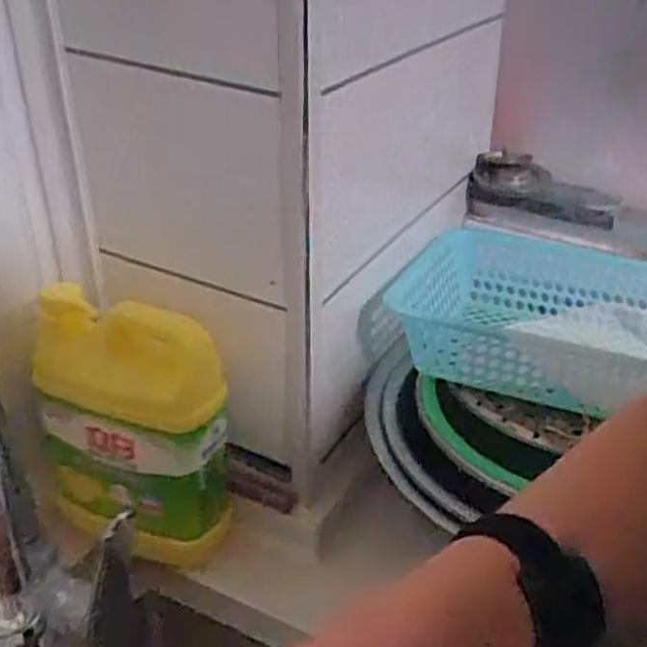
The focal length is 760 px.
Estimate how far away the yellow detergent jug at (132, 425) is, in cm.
59.7
